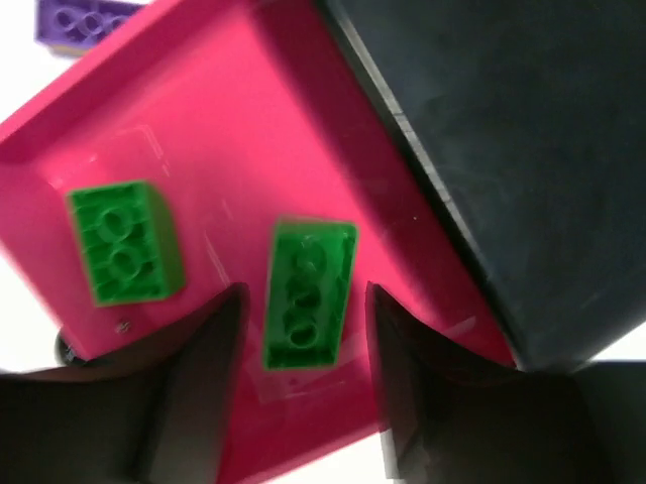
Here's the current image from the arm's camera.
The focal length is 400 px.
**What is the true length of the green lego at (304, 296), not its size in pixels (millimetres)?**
57 millimetres

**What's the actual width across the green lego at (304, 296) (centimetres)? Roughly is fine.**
3 centimetres

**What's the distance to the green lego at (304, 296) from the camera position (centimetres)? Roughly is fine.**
14 centimetres

